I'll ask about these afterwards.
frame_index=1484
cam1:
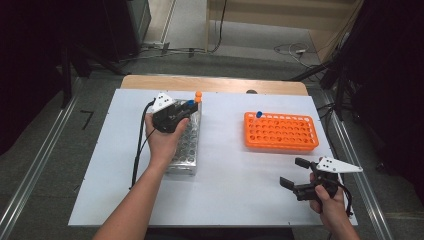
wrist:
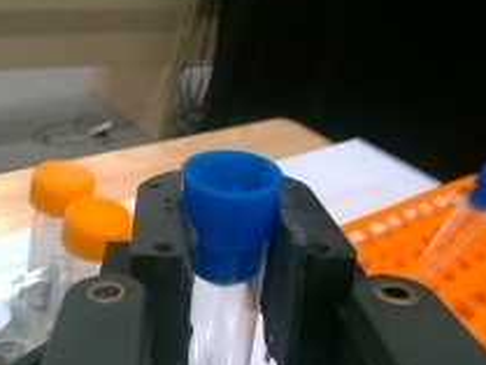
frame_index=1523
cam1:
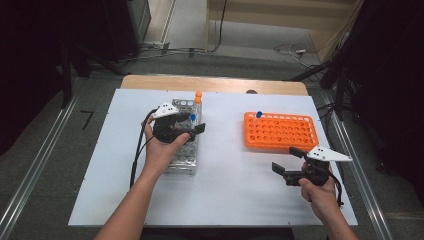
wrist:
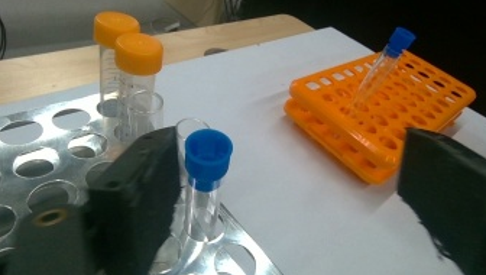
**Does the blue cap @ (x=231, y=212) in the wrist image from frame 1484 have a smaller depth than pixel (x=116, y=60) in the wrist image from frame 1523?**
Yes.

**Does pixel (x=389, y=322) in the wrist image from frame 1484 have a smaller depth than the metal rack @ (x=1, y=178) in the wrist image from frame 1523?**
Yes.

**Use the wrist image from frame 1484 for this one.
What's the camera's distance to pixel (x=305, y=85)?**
1.4 meters.

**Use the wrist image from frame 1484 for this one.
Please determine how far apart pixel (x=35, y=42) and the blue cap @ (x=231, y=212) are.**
1.6 meters.

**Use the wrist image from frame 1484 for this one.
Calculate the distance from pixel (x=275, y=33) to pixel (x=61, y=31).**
0.6 meters.

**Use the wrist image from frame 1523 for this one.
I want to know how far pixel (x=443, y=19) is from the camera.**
0.9 meters.

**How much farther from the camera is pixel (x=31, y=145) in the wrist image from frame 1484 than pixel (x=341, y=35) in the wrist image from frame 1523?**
1.2 meters.

